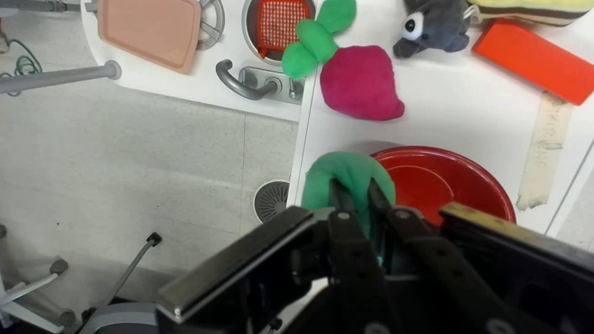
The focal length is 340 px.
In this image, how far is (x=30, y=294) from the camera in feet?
6.375

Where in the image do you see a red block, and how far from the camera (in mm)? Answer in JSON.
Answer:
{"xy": [533, 62], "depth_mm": 263}

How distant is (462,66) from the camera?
0.941 feet

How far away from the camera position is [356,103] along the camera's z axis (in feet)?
0.916

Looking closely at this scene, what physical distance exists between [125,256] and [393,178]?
5.484 feet

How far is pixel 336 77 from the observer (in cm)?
27.8

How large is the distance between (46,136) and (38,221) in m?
0.500

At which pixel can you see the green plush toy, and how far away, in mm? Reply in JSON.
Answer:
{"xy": [341, 162], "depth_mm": 177}

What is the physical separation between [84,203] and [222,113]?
86.6 cm

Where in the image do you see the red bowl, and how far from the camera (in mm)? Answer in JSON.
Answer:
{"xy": [453, 178], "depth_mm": 314}

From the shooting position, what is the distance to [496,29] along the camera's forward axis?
259 mm

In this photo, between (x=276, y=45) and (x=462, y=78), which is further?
(x=276, y=45)

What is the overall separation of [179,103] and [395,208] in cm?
128.9

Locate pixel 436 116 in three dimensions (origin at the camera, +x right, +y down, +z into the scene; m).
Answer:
(0.126, -0.046, 0.306)

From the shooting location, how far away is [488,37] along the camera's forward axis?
0.263 m

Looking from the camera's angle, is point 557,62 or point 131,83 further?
point 131,83

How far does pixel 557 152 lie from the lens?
294 mm

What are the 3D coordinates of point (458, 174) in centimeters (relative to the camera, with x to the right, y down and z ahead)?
(14.4, 0.6, 30.4)

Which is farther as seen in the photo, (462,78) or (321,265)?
(462,78)

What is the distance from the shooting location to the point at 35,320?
5.973 ft
